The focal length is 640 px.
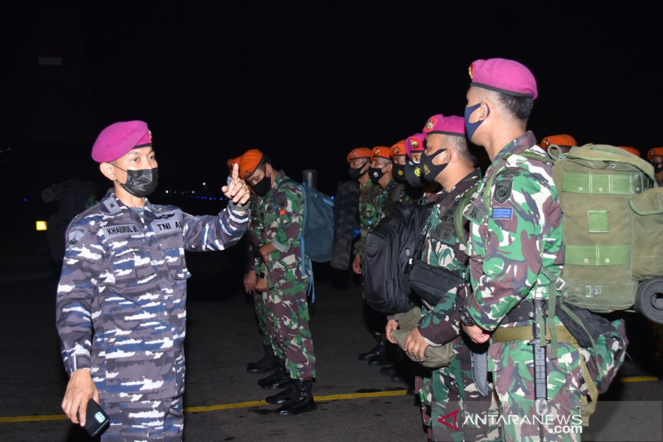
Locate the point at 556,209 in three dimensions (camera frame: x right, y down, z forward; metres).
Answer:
(0.95, -0.05, 2.70)

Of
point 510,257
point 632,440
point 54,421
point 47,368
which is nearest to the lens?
point 510,257

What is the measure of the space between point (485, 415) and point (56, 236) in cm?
813

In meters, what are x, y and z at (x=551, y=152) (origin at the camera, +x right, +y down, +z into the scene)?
(0.96, -0.30, 2.80)

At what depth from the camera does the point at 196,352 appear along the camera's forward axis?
764 cm

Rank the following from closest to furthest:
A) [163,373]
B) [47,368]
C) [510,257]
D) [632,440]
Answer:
[510,257]
[163,373]
[632,440]
[47,368]

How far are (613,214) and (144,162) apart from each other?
2355 millimetres

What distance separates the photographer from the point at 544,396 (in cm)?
270

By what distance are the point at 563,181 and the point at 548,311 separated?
0.56 meters

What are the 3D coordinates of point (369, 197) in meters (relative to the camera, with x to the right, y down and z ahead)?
(0.50, -0.31, 8.39)

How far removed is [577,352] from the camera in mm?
2775

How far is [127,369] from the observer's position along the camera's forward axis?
3.20 meters

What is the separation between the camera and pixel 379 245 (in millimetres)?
3670

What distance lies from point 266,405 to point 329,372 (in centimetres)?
112

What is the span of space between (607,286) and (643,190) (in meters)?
0.43

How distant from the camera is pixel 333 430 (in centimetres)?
518

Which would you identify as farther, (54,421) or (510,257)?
(54,421)

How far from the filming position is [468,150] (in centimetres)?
382

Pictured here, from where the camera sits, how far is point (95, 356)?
321 cm

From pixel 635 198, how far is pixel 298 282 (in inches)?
150

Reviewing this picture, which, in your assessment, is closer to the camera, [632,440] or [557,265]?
[557,265]

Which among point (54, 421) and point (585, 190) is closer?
point (585, 190)

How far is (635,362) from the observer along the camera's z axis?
6789 mm
